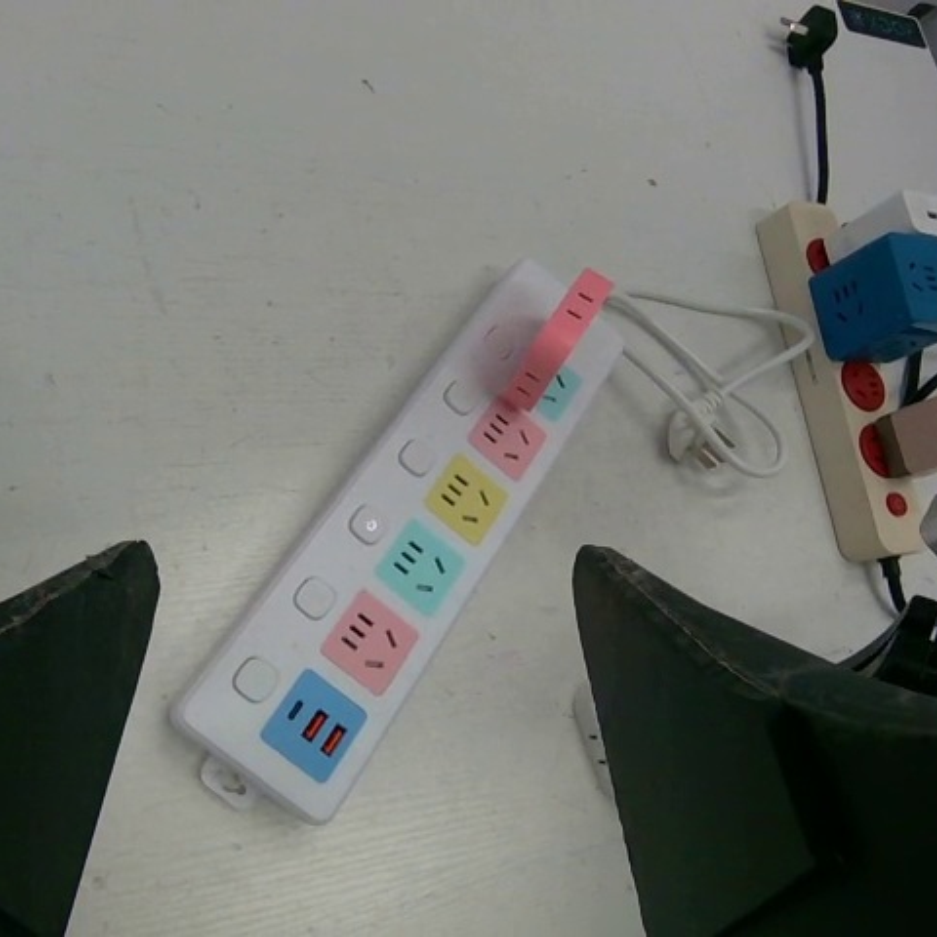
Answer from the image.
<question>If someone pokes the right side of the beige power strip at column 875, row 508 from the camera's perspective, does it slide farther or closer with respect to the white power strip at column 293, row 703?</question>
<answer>closer</answer>
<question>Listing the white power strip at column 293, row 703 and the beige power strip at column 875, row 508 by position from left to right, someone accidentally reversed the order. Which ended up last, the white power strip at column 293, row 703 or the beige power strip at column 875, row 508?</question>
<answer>the white power strip</answer>
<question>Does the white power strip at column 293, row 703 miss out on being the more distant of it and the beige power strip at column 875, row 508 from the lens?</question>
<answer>yes</answer>
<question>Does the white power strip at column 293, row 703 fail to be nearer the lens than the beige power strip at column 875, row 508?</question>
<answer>no</answer>
